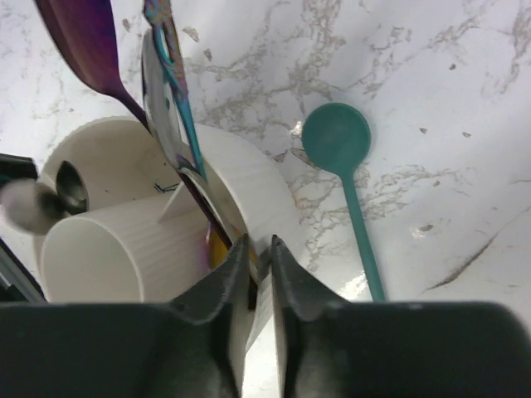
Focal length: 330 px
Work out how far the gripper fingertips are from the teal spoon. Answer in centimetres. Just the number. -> 9.2
